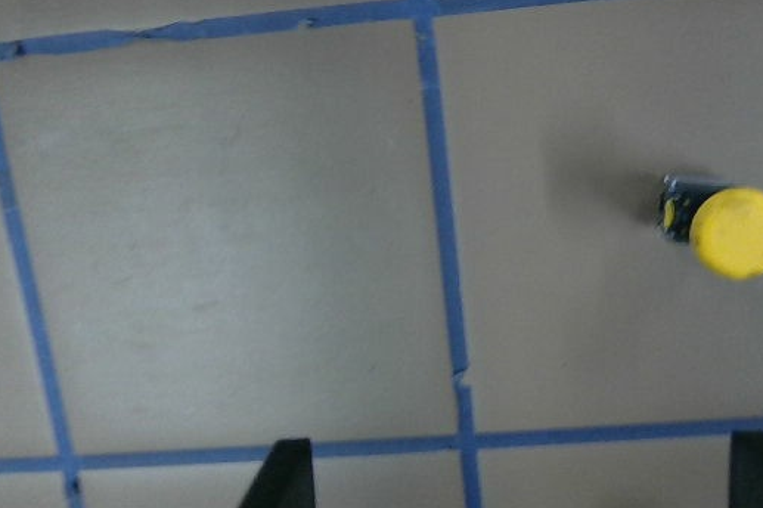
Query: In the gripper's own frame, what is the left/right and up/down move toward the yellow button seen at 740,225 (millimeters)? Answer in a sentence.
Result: 99 mm right and 36 mm up should do it.
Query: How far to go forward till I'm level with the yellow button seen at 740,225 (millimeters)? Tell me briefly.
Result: 124 mm along the approach axis.
